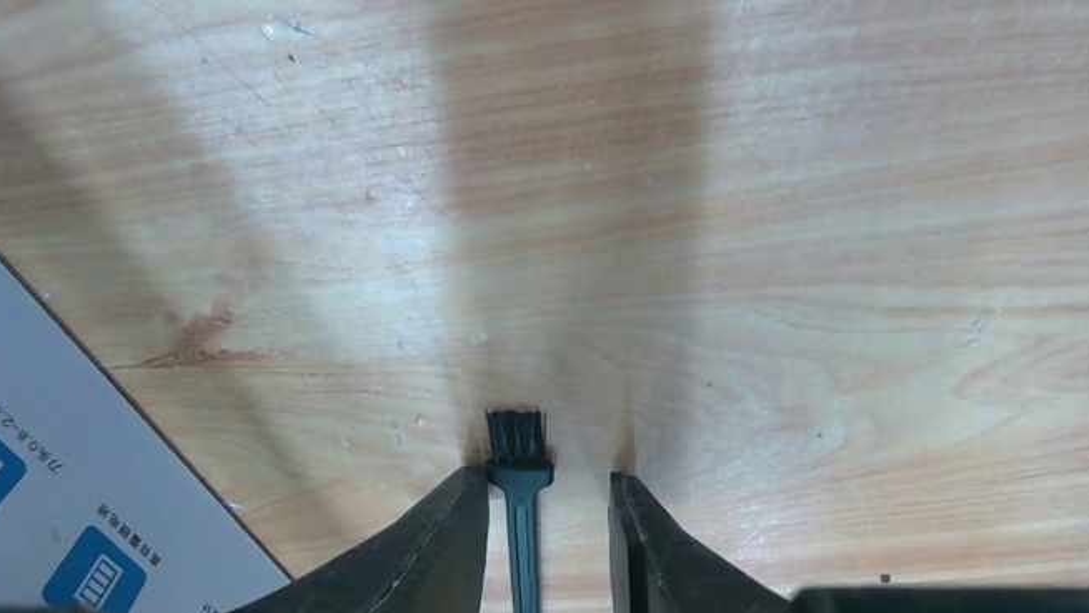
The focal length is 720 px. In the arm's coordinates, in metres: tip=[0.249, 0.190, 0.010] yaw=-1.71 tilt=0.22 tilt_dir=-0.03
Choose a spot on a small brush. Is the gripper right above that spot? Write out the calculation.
Small brush: pixel (520, 467)
Going straight down, the gripper lands at: (545, 482)
Gap right in the image: about -0.004 m
Gap up in the image: about 0.006 m
Image right, in the arm's axes = (cos(yaw), sin(yaw)) = (cos(-1.71), sin(-1.71)) = (-0.139, -0.990)
Image up, in the arm's axes = (-sin(yaw), cos(yaw)) = (0.990, -0.139)
Move = gap right * image right + gap up * image up = -0.004 * (-0.139, -0.990) + 0.006 * (0.990, -0.139) = (0.006, 0.003) m
Goal = tip + move = (0.249, 0.190) + (0.006, 0.003) = (0.255, 0.193) m
Distance to move = sqrt(0.006^2 + 0.003^2) = 0.007 m
Lined up (within 0.02 m)? 0.007 < 0.02, so yes
